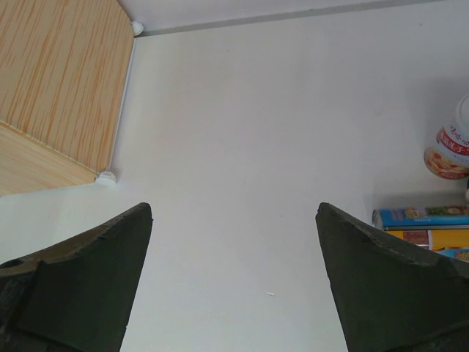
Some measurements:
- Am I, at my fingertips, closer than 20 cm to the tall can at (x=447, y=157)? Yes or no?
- no
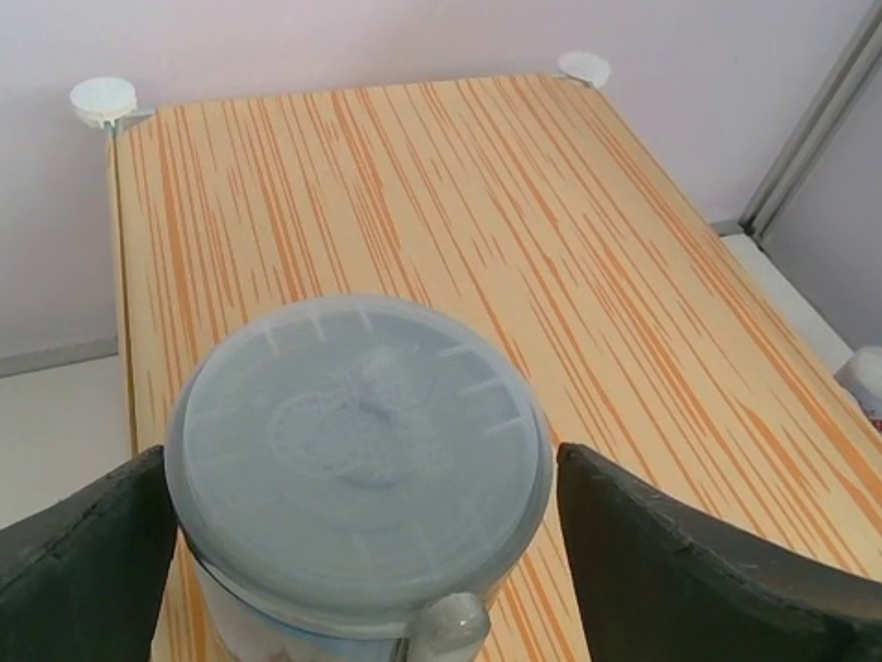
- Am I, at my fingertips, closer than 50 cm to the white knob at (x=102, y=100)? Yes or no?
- yes
